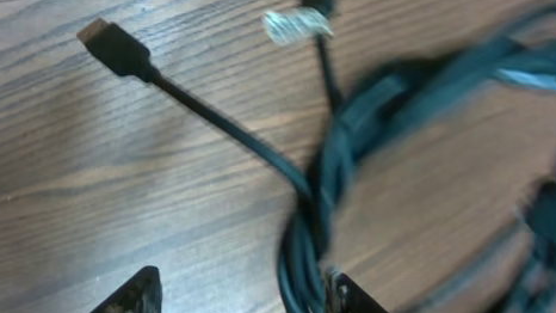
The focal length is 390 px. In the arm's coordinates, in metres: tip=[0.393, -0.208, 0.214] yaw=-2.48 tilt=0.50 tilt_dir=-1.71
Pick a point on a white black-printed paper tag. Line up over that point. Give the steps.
White black-printed paper tag: at (294, 25)
Where the gripper would land: (143, 164)
Error right in the picture ≈ 0.124 m
Error up in the picture ≈ 0.114 m
Picture right, in the arm's axes = (cos(yaw), sin(yaw)) = (cos(-2.48), sin(-2.48)) = (-0.789, -0.614)
Picture up, in the arm's axes = (-sin(yaw), cos(yaw)) = (0.614, -0.789)
Move = error right · picture right + error up · picture up = 0.124 · (-0.789, -0.614) + 0.114 · (0.614, -0.789) = (-0.028, -0.166) m
New position = tip + move = (0.393, -0.208) + (-0.028, -0.166) = (0.365, -0.374) m
Distance to move = √((-0.028)² + (-0.166)²) = 0.168 m
Lined up already (within 0.02 m)? 0.168 ≥ 0.02, so no
